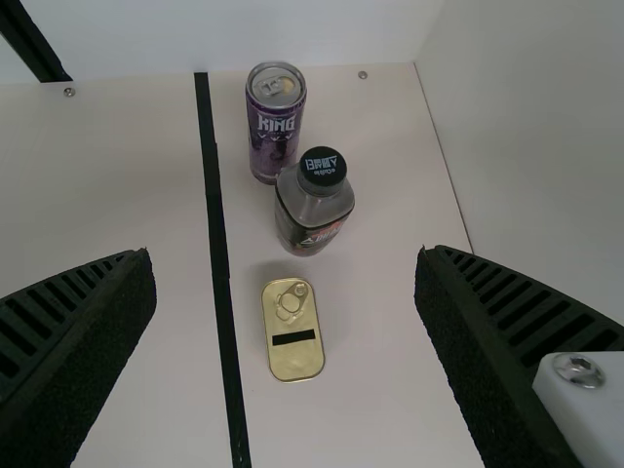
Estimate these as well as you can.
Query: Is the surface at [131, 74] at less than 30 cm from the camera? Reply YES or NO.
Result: NO
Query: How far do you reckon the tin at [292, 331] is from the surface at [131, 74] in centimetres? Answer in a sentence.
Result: I'd say 40 cm.
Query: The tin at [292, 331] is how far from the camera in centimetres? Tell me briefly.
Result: Maybe 38 cm.
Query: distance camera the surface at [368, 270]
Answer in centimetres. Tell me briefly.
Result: Estimated at 46 cm.
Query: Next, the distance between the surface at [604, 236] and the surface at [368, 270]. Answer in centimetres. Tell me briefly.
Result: ~23 cm
